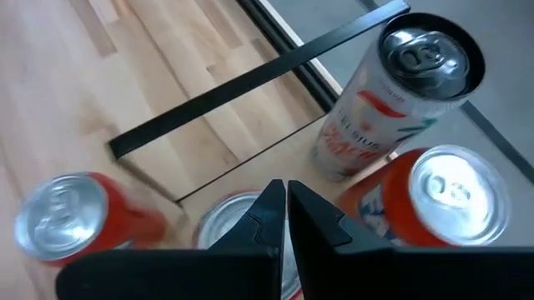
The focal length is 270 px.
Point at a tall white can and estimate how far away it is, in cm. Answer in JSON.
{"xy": [420, 72], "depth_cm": 13.2}
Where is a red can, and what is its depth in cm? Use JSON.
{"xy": [80, 219], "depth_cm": 17.3}
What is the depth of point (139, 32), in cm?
37.8
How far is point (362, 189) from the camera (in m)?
0.20
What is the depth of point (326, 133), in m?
0.22
